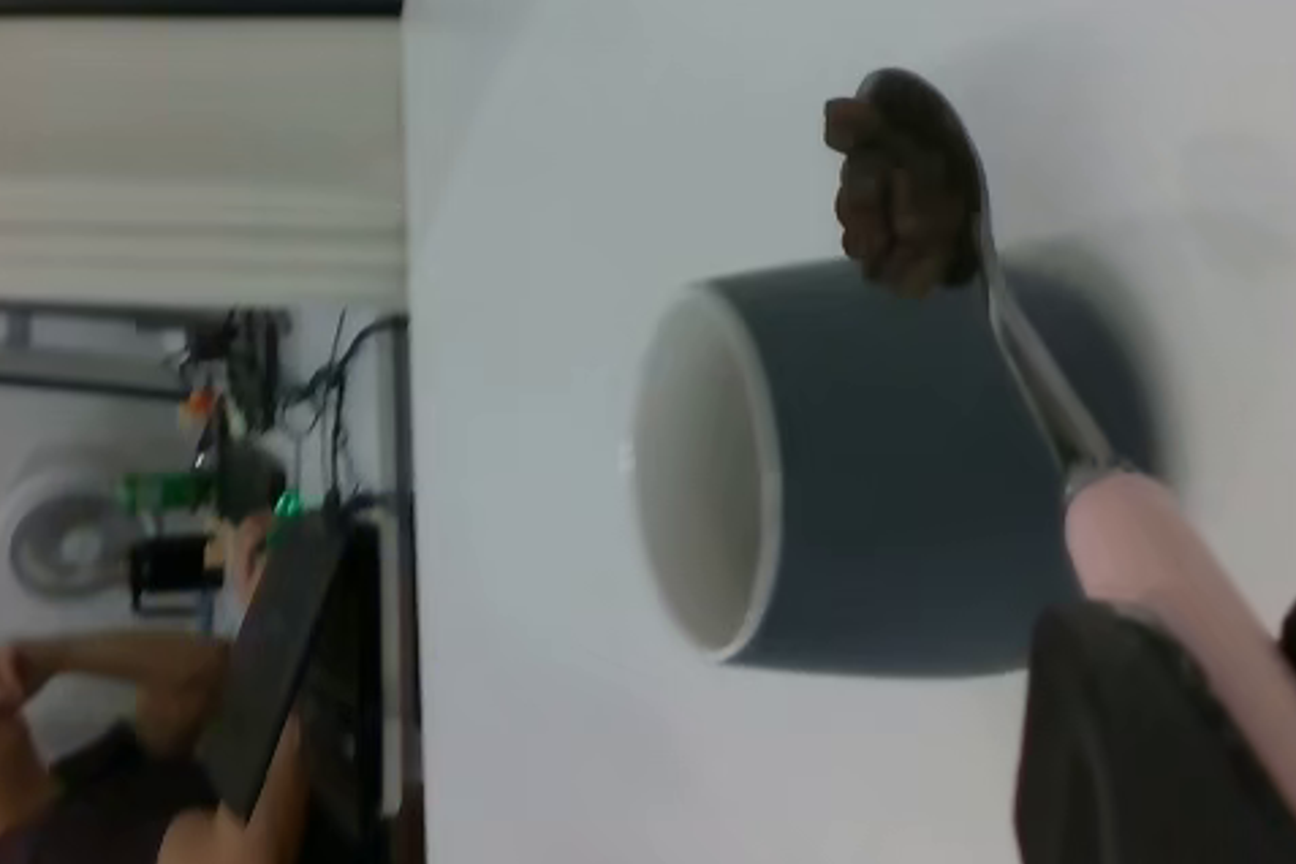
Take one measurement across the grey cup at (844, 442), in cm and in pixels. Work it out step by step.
Actual size ≈ 8.1 cm
Edge pixels: (822, 264), (873, 671)
Apparent size = √((873 - 822)² + (671 - 264)²) = 410 px
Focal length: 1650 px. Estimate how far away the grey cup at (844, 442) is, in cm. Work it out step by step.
Depth = focal length × actual size / apparent size = 1650 × 8.1 / 410 = 32.6 cm
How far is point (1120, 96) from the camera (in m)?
0.346
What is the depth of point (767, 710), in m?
0.512
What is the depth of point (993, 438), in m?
0.316
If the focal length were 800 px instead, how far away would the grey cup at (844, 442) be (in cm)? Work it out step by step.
Depth = focal length × actual size / apparent size = 800 × 8.1 / 410 = 15.8 cm
